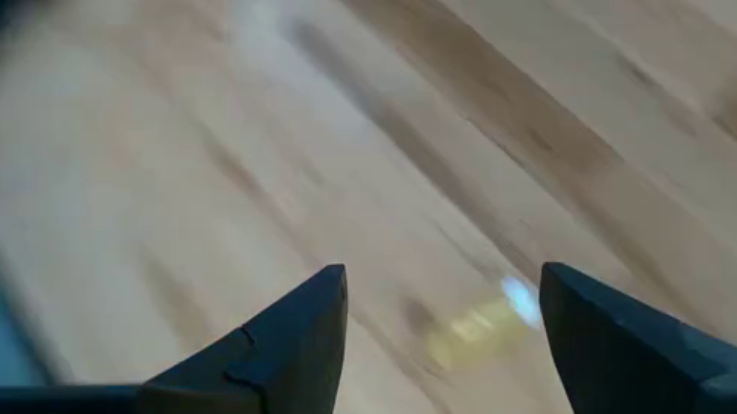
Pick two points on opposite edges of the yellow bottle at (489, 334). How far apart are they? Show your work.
Actual span ~ 3.0 cm
Edges: (471, 307), (500, 351)
Apparent span = sqrt((500 - 471)**2 + (351 - 307)**2) = 53 px
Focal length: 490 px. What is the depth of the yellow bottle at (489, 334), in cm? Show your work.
Depth = focal length * actual span / apparent span = 490 * 3.0 / 53 = 27.7 cm
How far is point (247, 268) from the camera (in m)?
0.341
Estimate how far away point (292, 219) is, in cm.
33.4
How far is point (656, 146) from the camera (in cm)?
27.0
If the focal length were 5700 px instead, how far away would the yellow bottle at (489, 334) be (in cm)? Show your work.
Depth = focal length * actual span / apparent span = 5700 * 3.0 / 53 = 322.6 cm
